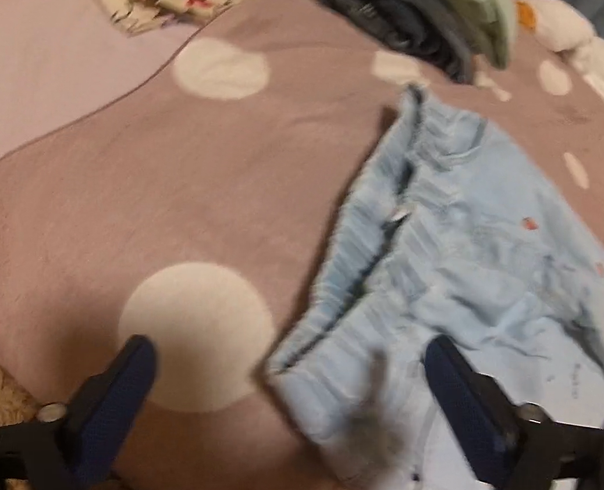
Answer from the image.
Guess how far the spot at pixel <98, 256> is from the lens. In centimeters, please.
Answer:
Roughly 14.5 cm
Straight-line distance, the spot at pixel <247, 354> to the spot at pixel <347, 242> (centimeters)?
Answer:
Roughly 6.9 cm
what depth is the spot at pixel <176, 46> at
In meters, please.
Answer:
Roughly 0.228 m
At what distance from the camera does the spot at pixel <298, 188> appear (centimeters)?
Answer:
Roughly 20.4 cm
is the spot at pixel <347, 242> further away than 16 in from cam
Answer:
Nope
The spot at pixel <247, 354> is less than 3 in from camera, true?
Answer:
Nope
